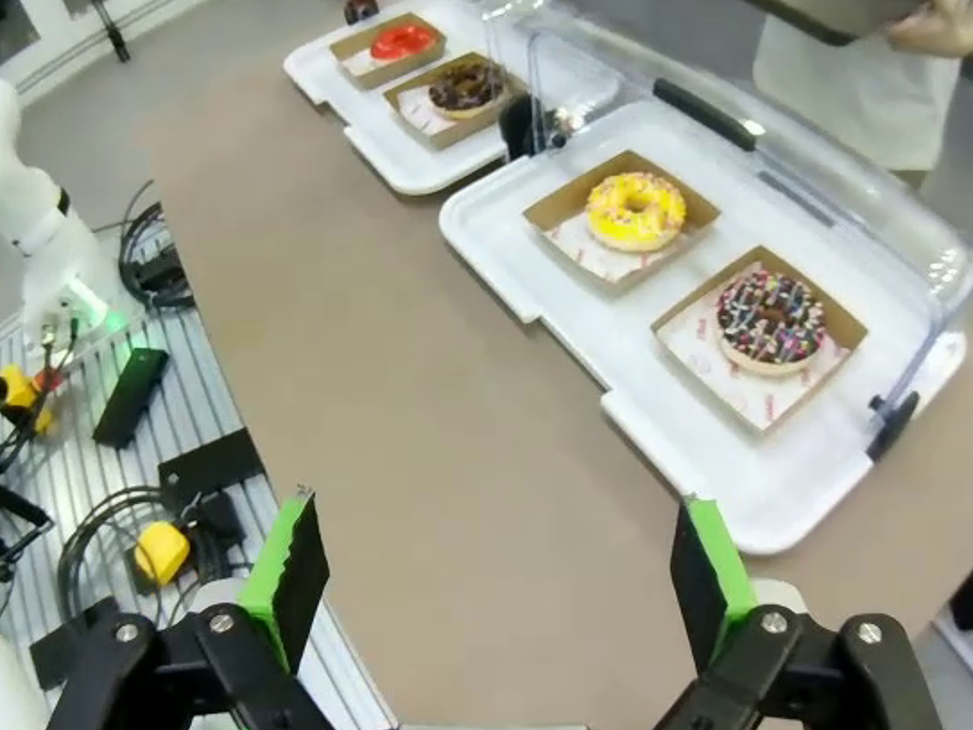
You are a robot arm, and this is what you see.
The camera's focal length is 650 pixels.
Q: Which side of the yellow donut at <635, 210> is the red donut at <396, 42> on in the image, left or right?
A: Left
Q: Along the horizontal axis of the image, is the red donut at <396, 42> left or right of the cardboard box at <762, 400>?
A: Left
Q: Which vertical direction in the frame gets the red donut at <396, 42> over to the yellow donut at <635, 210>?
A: Down
